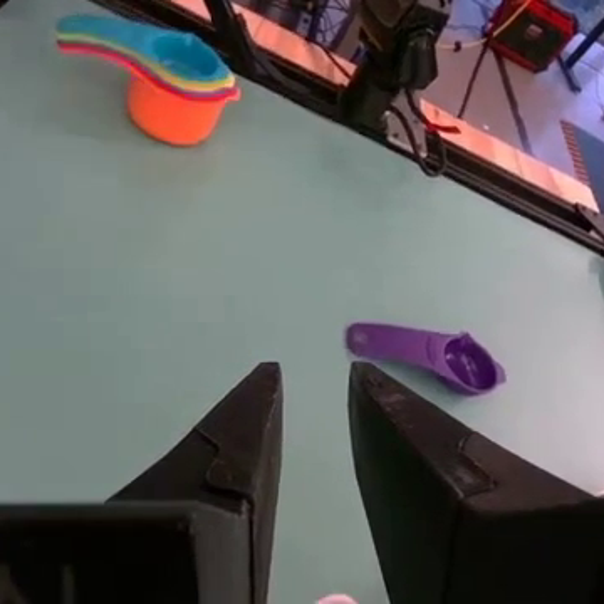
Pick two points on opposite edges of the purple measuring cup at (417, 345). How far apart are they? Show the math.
Actual span: about 12.6 cm
Opposite edges: (360, 324), (504, 379)
Apparent span = sqrt((504 - 360)^2 + (379 - 324)^2) = 154 px
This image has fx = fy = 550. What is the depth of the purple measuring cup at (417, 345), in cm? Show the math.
Distance = focal length * actual span / apparent span = 550 * 12.6 / 154 = 45.0 cm
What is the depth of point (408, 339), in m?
0.426
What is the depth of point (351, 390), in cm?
10.1
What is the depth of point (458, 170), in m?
0.643
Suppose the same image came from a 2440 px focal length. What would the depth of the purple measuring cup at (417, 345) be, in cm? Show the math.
Distance = focal length * actual span / apparent span = 2440 * 12.6 / 154 = 199.6 cm
